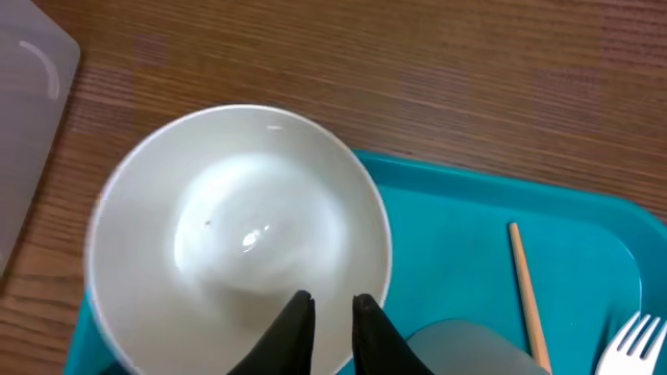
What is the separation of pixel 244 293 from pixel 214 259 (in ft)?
0.075

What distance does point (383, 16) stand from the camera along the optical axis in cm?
20.6

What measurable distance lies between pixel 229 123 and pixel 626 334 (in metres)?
0.229

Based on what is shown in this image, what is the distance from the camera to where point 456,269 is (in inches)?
7.19

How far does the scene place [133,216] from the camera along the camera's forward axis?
0.145 m

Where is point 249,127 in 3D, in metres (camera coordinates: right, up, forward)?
(-0.040, 0.028, 0.158)

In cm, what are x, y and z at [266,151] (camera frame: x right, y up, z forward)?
(-3.4, 1.8, 16.8)

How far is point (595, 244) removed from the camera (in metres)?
0.185

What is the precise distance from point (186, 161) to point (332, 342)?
105mm

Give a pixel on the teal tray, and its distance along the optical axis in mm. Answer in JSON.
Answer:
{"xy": [459, 240], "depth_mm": 185}

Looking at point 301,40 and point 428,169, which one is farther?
point 301,40

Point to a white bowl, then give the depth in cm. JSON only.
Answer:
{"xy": [235, 240], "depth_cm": 17.4}

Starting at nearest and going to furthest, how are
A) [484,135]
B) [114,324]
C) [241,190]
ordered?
[114,324], [241,190], [484,135]

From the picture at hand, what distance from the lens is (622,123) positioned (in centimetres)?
20.0

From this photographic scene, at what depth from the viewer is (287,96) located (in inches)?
7.79

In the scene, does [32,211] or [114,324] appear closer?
[114,324]

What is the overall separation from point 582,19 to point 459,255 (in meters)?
0.169

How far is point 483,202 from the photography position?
0.186m

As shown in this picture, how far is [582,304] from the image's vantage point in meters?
0.181
